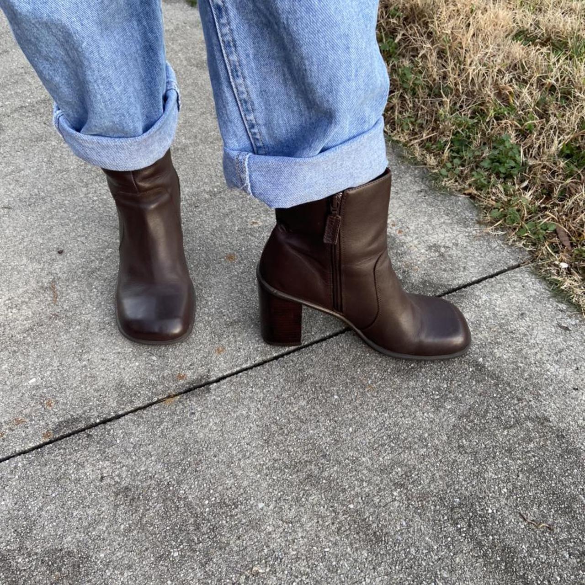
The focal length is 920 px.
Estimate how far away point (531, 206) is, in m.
1.29
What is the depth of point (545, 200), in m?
1.31
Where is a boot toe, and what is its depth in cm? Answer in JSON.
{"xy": [156, 315], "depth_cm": 109.7}
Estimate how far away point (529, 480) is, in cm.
97.9
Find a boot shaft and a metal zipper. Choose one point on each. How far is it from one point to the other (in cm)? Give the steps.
Boot shaft: pixel (331, 247), depth ≈ 100.7 cm
Metal zipper: pixel (334, 247), depth ≈ 100.7 cm
Offset across the image ≈ 0.4 cm
Depth offset = 100.7 − 100.7 = 0.0 cm
Straight-line distance = √(offset across the image² + depth offset²) = √(0.4² + 0.0²) = 0.4 cm
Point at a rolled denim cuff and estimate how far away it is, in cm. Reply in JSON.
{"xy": [307, 171], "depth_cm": 90.8}
